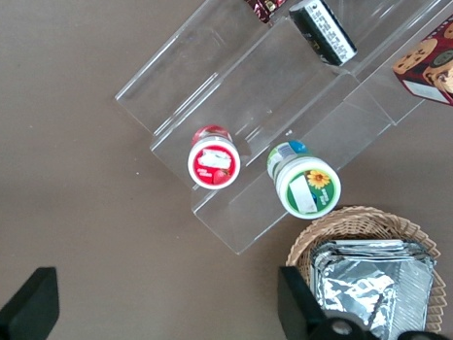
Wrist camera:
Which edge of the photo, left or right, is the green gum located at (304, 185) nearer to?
Right.
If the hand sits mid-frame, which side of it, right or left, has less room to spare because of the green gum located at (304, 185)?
Right.
